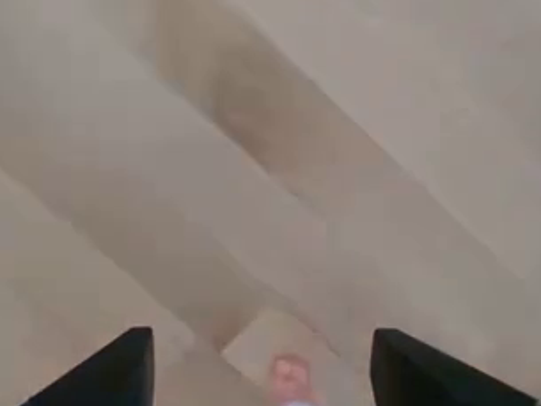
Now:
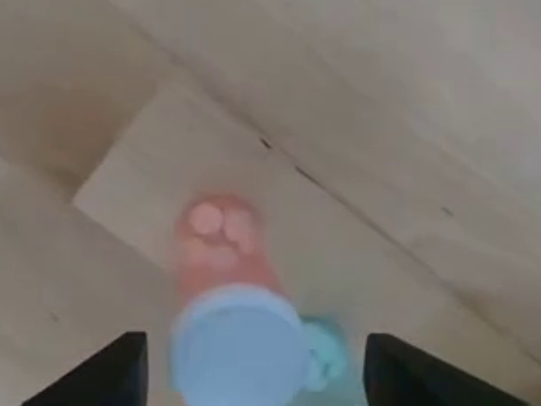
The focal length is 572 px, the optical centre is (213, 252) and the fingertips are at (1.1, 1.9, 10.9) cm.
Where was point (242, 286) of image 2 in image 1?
[299, 401]
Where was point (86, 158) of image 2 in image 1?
[230, 334]
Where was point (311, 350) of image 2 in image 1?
out of view
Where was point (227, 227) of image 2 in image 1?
[293, 372]
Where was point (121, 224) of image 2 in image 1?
[242, 366]
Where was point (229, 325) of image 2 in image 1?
out of view
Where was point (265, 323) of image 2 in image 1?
out of view
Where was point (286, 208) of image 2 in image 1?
[322, 365]
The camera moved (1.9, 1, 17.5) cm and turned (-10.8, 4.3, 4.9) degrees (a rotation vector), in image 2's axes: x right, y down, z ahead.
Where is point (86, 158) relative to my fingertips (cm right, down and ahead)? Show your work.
Match in image 1: (230, 334)
Lens distortion: small
Corrected for the turn = (230, 334) rotated by (10.8, -4.3, -4.9) degrees = (189, 226)
Parallax in x = 189 - 86 = 103 px
Pixels from centre = 189 - 213 = -24 px
Depth = (focal length · move right - pixels from centre · move ahead) / parallax = (572 · 1.9 - (-24) · 17.5) / 103 = (1086.8 - (-420)) / 103 = 1506.8 / 103 = 14.6 cm
Right of the camera = (x - centre x) · depth / focal length = (86 - 213) · 14.6 / 572 = -3.2 cm
Down from the camera = (y - centre y) · depth / focal length = (158 - 252) · 14.6 / 572 = -2.4 cm
Offset = (right, down, depth) - fingertips = (-3.2, -2.4, 14.6) - (1.1, 1.9, 10.9) = (-4.3, -4.3, 3.7) cm
If I closed now, would that point be between the fingertips? no
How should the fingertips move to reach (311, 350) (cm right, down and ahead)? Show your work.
Match in image 1: out of view, so can't triangulate
Depth by eye ≈ 16.7 cm
Right of the camera = (x - centre x) · depth / focal length = (311 - 213) · 16.7 / 572 = 2.9 cm
Down from the camera = (y - centre y) · depth / focal length = (350 - 252) · 16.7 / 572 = 2.9 cm
Offset = (right, down, depth) - fingertips = (2.9, 2.9, 16.7) - (1.1, 1.9, 10.9) = (1.8, 1.0, 5.8) cm
If I closed now, would that point be between the fingertips? no
